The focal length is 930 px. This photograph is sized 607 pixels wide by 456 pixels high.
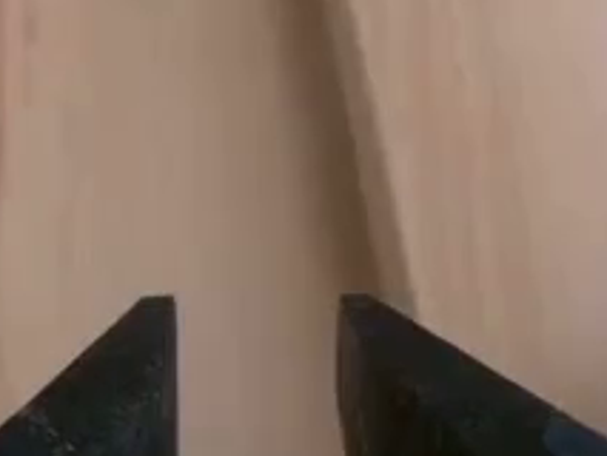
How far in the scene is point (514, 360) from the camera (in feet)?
0.66

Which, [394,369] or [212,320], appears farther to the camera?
[212,320]

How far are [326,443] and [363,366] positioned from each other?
0.13 metres

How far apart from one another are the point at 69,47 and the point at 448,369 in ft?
0.51

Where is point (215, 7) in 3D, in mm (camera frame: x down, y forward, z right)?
(-56, 232, -23)

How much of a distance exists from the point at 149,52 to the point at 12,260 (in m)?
0.06

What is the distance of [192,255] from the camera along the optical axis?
21.7 centimetres

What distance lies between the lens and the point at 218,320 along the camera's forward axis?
0.709ft

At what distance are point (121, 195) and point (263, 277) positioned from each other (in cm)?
3.9

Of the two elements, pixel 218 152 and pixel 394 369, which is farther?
pixel 218 152

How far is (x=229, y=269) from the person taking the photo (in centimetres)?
22.0

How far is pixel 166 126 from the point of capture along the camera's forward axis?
0.22m

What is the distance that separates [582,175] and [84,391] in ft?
0.54

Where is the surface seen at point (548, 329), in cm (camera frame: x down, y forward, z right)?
(2.1, 20.7, 5.1)

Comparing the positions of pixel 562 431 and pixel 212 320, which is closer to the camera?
pixel 562 431

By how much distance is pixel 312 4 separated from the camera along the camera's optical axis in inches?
9.60

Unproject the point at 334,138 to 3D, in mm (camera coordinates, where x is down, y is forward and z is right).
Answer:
(-23, 239, 7)

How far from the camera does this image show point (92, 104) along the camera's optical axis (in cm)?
21.3

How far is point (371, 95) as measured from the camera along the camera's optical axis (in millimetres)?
199

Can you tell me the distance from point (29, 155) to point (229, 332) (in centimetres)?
6.2

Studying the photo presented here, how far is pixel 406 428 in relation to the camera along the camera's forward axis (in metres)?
0.08
